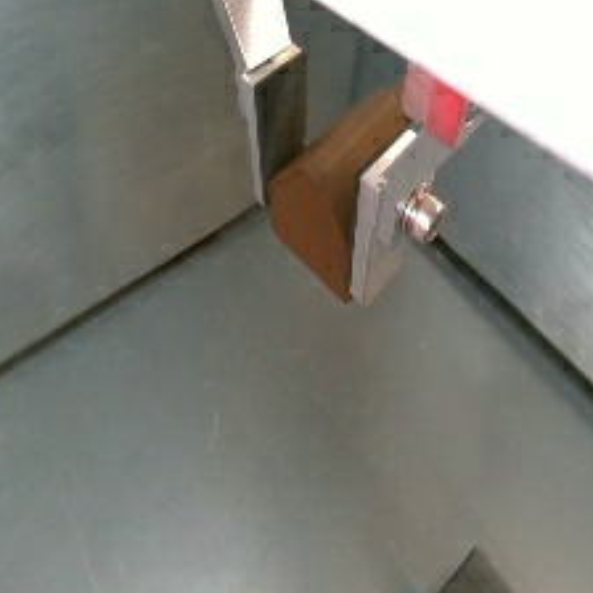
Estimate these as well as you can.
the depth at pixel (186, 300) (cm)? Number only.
26.2
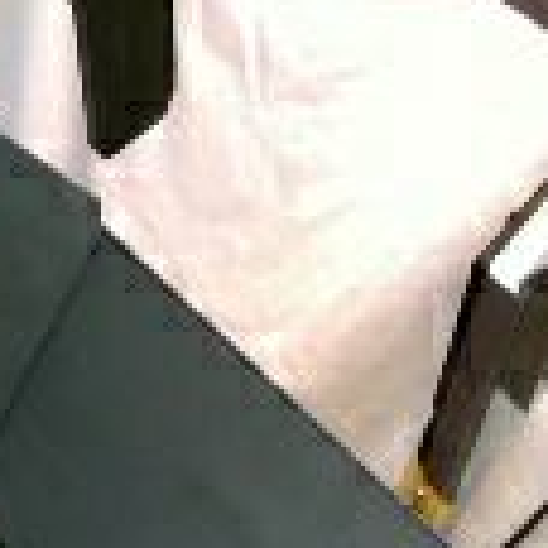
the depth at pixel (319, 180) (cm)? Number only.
68.8
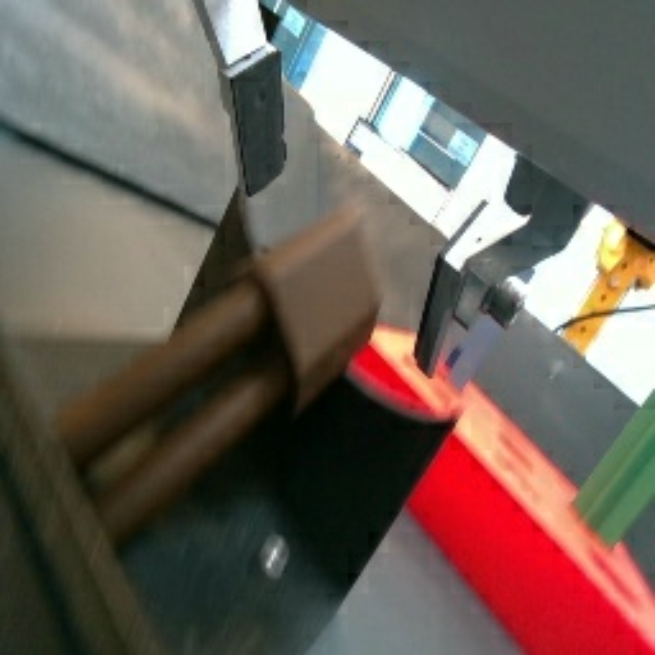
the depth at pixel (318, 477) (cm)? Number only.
15.3
